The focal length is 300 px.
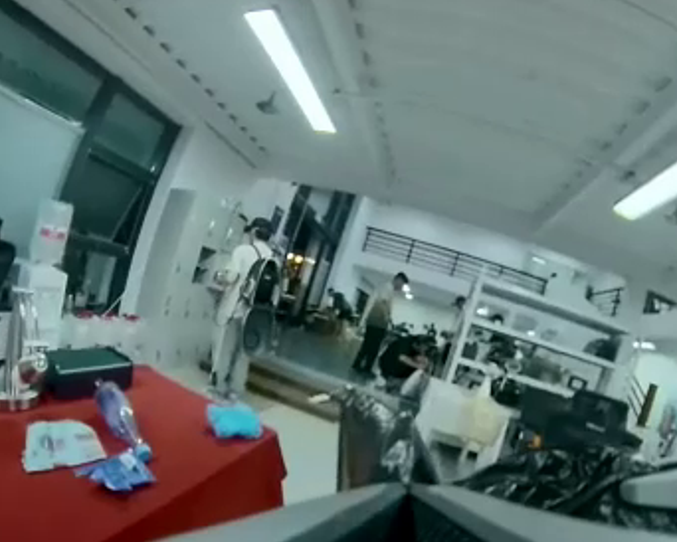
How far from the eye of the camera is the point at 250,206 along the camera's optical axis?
4541 mm

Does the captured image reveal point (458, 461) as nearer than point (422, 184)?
Yes

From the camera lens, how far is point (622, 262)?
2.840 meters

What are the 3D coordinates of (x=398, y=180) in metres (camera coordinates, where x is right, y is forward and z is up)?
(0.737, 3.822, 1.168)

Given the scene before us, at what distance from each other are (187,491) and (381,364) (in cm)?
347.2

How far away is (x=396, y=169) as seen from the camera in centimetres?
361.2

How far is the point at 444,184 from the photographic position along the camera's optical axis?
3.547 m

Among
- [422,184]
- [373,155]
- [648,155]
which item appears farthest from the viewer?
[422,184]

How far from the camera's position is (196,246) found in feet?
10.499

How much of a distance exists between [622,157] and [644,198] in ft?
1.091

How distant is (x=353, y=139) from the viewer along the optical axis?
3288 mm

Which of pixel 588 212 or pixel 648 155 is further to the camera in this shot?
pixel 588 212

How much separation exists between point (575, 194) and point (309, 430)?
10.776 feet

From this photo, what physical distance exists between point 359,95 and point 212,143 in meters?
2.098

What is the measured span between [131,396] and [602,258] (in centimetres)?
449.5

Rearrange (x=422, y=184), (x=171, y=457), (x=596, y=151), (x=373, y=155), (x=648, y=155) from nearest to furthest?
(x=171, y=457)
(x=648, y=155)
(x=596, y=151)
(x=373, y=155)
(x=422, y=184)

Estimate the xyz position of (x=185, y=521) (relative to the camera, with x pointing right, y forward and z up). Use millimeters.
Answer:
(-313, 418, -436)

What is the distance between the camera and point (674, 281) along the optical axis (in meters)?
2.514

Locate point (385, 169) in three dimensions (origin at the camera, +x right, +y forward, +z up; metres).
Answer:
(0.497, 3.415, 1.170)

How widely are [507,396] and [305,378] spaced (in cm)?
231.6

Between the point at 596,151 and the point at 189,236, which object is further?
the point at 189,236

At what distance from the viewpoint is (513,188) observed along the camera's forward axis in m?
2.953

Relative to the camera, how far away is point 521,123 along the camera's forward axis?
2.038 metres
